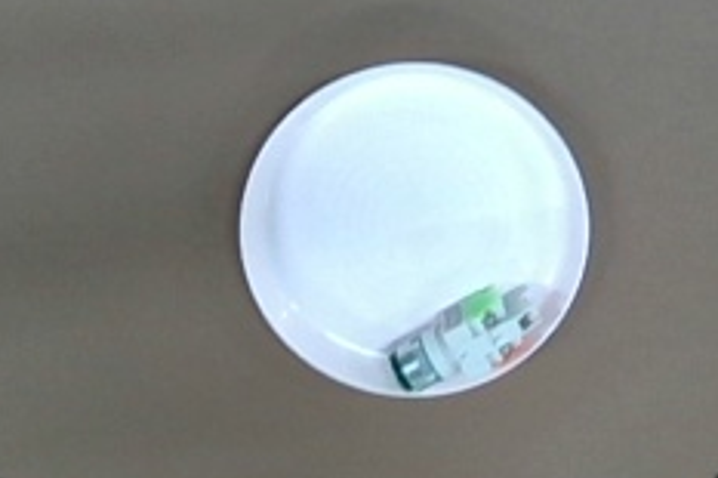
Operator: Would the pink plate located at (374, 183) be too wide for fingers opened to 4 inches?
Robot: Yep
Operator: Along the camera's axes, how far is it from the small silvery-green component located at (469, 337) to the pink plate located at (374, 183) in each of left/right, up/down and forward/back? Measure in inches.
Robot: 2 inches left, 3 inches up, 0 inches forward
